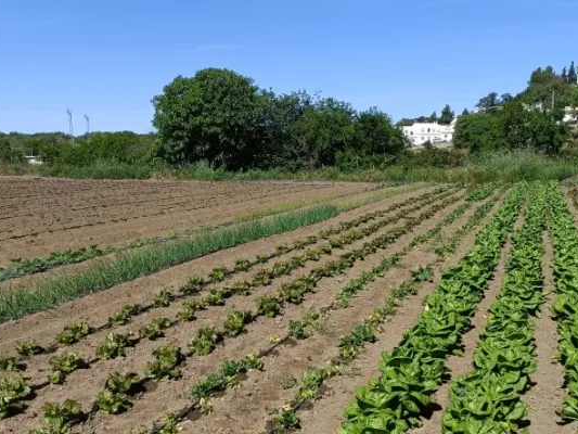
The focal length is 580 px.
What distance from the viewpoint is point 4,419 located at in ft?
15.9

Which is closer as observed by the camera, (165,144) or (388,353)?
(388,353)

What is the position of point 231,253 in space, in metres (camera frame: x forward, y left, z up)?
(11.86, 1.17, -0.74)

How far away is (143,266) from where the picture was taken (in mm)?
9855

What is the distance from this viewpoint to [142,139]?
61.4m

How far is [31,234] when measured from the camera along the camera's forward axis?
1455 cm

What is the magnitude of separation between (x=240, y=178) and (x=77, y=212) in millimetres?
19412

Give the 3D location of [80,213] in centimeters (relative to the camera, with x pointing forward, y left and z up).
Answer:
(1928, 688, 13)

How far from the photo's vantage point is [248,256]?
1157cm

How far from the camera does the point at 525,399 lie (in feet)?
17.0

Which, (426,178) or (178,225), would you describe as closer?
(178,225)

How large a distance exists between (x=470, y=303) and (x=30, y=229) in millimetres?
12180

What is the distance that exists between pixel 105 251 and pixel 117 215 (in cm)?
688

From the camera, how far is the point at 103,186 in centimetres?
3242

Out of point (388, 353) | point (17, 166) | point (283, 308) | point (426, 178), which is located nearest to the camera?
point (388, 353)

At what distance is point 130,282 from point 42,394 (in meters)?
3.90

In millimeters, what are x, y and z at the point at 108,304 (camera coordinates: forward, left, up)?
(7984, 2462, -1194)

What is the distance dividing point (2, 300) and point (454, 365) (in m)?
5.76

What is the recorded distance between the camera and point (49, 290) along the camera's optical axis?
8227 mm

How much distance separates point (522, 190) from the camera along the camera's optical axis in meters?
25.3

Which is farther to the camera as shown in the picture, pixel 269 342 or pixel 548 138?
pixel 548 138

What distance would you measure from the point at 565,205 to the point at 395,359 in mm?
16136

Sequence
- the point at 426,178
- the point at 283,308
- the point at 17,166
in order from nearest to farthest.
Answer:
1. the point at 283,308
2. the point at 426,178
3. the point at 17,166
